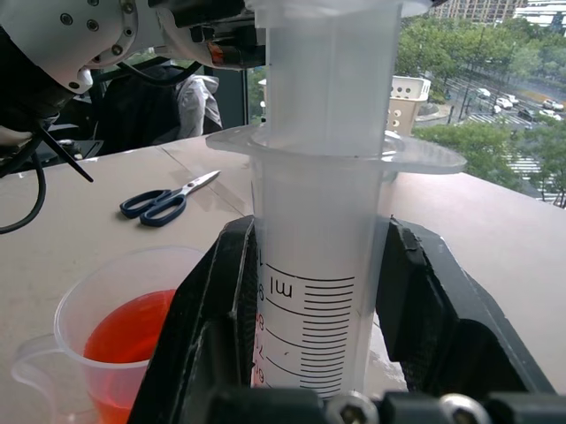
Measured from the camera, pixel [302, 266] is 8.3 cm away.
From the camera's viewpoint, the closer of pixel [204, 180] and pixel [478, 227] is pixel [478, 227].
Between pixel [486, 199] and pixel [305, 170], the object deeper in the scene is pixel [486, 199].
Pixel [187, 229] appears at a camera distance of 44.3 cm.
